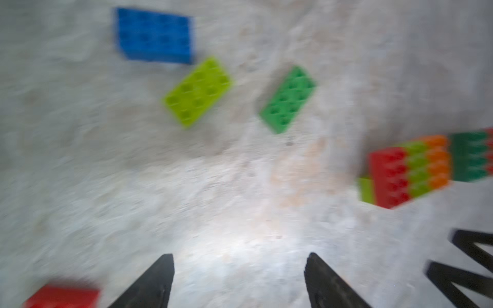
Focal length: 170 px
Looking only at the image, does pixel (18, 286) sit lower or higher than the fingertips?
lower
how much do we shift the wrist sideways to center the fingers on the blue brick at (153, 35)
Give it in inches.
2.9 in to the left
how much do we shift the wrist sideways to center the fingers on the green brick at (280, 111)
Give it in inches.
1.7 in to the right
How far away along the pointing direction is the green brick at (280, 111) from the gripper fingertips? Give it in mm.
122 mm
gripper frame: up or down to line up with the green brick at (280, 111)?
up
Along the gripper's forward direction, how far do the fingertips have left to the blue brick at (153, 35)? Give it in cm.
11.6 cm
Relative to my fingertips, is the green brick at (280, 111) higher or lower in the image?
higher
